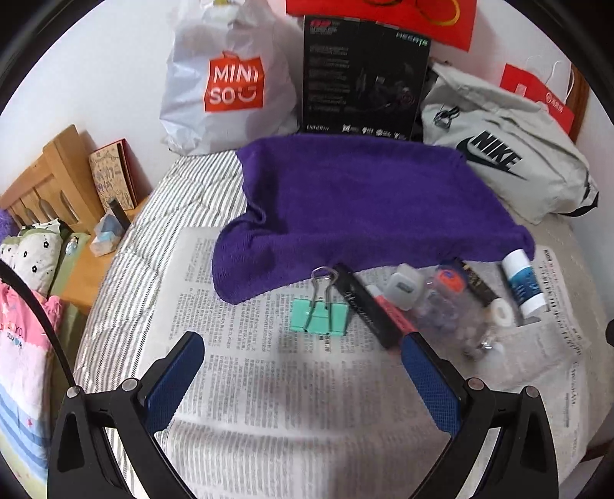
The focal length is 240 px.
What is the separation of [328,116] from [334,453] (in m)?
0.456

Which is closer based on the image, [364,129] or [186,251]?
[186,251]

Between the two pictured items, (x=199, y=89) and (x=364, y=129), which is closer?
(x=199, y=89)

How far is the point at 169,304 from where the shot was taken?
0.615ft

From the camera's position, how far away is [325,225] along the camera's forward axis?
24.1cm

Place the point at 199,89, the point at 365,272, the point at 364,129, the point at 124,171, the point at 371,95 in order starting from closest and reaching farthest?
1. the point at 365,272
2. the point at 199,89
3. the point at 371,95
4. the point at 364,129
5. the point at 124,171

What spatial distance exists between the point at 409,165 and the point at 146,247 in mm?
388

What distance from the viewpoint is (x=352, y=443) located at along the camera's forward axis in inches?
4.81

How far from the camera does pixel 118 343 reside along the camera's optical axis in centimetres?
16.3

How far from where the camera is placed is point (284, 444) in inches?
4.84

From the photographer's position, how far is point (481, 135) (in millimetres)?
267

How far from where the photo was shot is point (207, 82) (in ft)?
0.785

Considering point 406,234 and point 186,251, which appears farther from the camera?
point 186,251

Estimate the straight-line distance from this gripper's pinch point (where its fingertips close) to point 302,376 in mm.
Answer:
51

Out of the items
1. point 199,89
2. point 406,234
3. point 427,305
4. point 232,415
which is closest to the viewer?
point 232,415

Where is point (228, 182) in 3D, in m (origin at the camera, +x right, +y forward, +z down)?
(-0.103, 0.297, -0.116)

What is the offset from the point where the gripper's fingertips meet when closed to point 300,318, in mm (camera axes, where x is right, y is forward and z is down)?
(-2, 45, 5)

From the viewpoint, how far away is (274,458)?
115mm

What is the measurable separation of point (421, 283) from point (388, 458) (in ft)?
0.441

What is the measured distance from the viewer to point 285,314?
18.8 cm

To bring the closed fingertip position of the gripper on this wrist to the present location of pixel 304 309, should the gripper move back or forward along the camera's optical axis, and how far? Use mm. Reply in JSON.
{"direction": "forward", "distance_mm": 46}

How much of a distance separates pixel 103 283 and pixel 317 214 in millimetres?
266

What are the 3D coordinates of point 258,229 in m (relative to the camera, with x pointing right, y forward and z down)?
(-0.038, 0.195, -0.032)

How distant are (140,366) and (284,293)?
146 mm

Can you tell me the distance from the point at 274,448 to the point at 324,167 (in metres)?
0.319

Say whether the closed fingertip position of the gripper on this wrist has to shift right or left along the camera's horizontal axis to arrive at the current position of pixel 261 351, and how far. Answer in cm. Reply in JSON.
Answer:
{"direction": "left", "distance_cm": 3.1}

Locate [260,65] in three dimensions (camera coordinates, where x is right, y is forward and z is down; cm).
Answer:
(-5.6, 21.8, -26.0)
